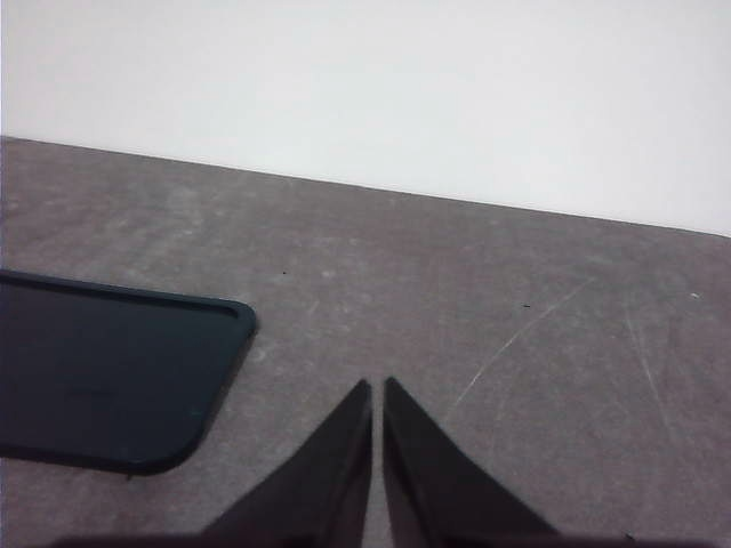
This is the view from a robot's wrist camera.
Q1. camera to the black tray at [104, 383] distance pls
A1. 31.2 cm

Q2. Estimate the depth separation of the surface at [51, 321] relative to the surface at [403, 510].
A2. 26.7 cm

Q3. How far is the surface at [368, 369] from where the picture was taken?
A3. 36.1 cm

